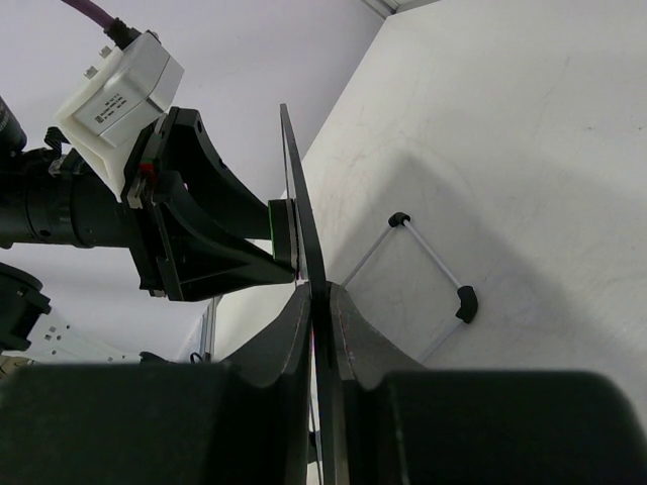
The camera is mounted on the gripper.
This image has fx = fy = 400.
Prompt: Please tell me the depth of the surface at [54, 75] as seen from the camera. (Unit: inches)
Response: Around 27.5 in.

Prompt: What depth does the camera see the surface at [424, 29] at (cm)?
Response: Around 55.4 cm.

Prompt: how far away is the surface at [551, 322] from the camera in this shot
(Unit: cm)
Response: Around 21.3 cm.

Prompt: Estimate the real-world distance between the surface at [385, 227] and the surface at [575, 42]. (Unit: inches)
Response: Around 8.4 in.

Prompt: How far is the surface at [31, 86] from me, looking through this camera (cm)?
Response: Around 69.9 cm.

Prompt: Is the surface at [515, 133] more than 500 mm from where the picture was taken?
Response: No.

